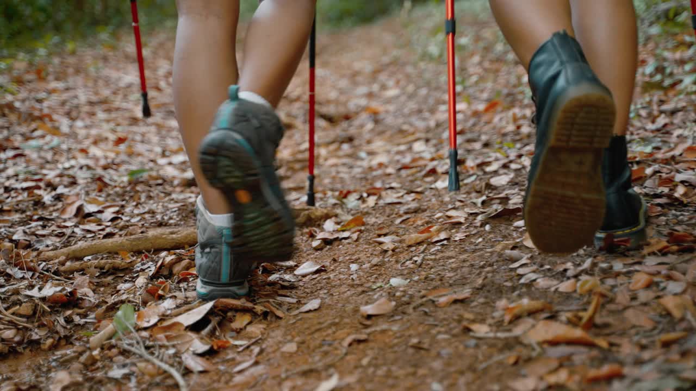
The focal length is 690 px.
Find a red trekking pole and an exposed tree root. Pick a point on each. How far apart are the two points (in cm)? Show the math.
Red trekking pole: pixel (311, 113), depth ≈ 134.8 cm
Exposed tree root: pixel (155, 241), depth ≈ 120.9 cm
Difference in the image plane ≈ 36.1 cm
Depth difference = 134.8 - 120.9 = 13.9 cm
Distance = √(difference in the image plane² + depth difference²) = √(36.1² + 13.9²) = 38.7 cm
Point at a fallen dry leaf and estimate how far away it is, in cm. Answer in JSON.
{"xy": [562, 334], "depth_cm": 75.0}
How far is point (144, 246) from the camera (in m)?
1.20
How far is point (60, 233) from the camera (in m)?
1.27
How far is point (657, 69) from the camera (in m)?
1.86
